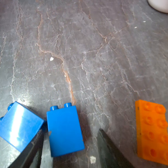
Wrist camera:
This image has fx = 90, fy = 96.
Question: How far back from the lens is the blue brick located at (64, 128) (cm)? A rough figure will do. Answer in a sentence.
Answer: In this image, the depth of the blue brick located at (64, 128) is roughly 9 cm.

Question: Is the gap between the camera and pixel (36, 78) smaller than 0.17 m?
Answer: yes

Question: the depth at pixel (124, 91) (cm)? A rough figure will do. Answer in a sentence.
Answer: Pixel (124, 91) appears at a camera distance of 15 cm.

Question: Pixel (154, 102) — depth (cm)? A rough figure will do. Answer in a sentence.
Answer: In this image, the depth of pixel (154, 102) is roughly 16 cm.

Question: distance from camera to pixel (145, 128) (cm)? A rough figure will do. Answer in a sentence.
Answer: The distance from the camera to pixel (145, 128) is 13 cm.

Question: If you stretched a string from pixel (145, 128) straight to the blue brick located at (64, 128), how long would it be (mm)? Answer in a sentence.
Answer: The distance of pixel (145, 128) from the blue brick located at (64, 128) is about 102 mm.

